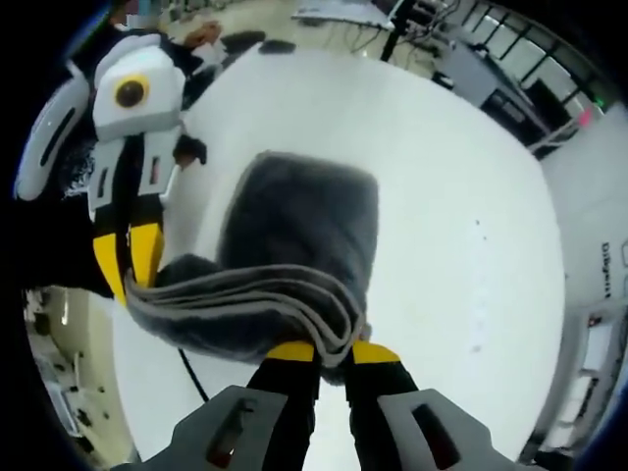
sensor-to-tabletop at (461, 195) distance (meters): 0.318
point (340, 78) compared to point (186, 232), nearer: point (186, 232)
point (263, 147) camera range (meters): 0.275
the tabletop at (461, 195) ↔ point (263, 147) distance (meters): 0.348
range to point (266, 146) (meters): 0.276
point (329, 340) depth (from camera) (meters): 0.094
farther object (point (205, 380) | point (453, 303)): point (453, 303)
